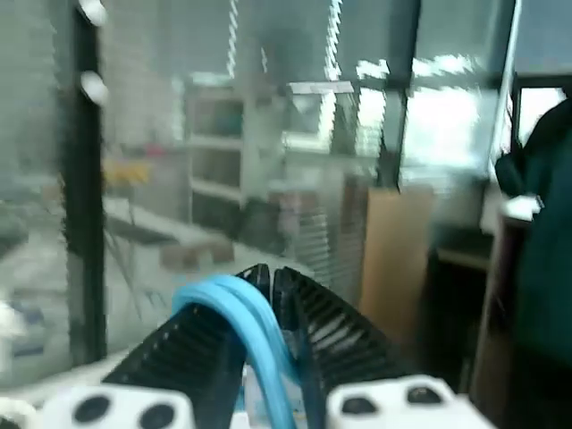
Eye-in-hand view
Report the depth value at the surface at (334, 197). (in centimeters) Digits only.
114.6

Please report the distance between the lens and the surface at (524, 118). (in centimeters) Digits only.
198.6

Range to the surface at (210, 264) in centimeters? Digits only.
88.0

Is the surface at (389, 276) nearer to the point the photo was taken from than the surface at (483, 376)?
no

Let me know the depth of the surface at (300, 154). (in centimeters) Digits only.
102.2

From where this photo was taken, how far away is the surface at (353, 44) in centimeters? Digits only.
109.1

